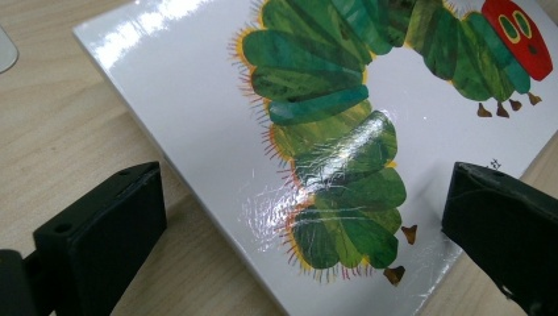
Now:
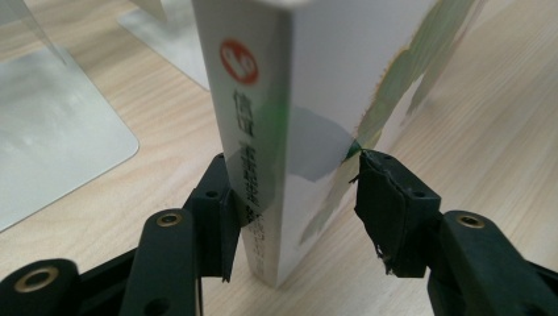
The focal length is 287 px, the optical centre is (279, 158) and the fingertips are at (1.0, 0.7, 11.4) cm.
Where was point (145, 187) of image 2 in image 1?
[23, 119]
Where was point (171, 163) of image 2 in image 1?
[68, 90]
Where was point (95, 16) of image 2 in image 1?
out of view
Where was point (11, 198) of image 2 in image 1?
out of view
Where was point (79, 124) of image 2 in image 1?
out of view
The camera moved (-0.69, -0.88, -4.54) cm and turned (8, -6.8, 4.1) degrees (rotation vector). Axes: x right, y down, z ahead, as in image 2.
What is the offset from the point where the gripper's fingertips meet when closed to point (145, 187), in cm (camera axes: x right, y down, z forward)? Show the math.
In image 1: (23, 119)
Lens distortion: small
Without the rotation = (23, 119) rotated by (-8, 6.8, -4.1) degrees = (79, 176)
Disparity in x = 79 - 145 = -66 px
Pixels from centre = 79 - 279 = -200 px
Depth = (focal length * move right - pixels from centre * move ahead) / disparity = (287 * (-0.69) - (-200) * (-4.54)) / (-66) = (-198.03 - 908) / (-66) = -1106.03 / (-66) = 16.8 cm
Right of the camera = (x - centre x) * depth / focal length = (145 - 279) * 16.8 / 287 = -7.8 cm
Down from the camera = (y - centre y) * depth / focal length = (187 - 158) * 16.8 / 287 = 1.7 cm
Offset = (right, down, depth) - fingertips = (-7.8, 1.7, 16.8) - (1.0, 0.7, 11.4) = (-8.8, 1.0, 5.4) cm
Between the fingers? no
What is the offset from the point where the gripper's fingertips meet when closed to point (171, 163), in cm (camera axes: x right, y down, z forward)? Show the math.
In image 1: (68, 90)
Lens distortion: small
Without the rotation = (68, 90) rotated by (-8, 6.8, -4.1) degrees = (117, 147)
Disparity in x = 117 - 171 = -54 px
Pixels from centre = 117 - 279 = -162 px
Depth = (focal length * move right - pixels from centre * move ahead) / disparity = (287 * (-0.69) - (-162) * (-4.54)) / (-54) = (-198.03 - 735.48) / (-54) = -933.51 / (-54) = 17.3 cm
Right of the camera = (x - centre x) * depth / focal length = (171 - 279) * 17.3 / 287 = -6.5 cm
Down from the camera = (y - centre y) * depth / focal length = (163 - 158) * 17.3 / 287 = 0.3 cm
Offset = (right, down, depth) - fingertips = (-6.5, 0.3, 17.3) - (1.0, 0.7, 11.4) = (-7.5, -0.4, 5.9) cm
Between the fingers? no
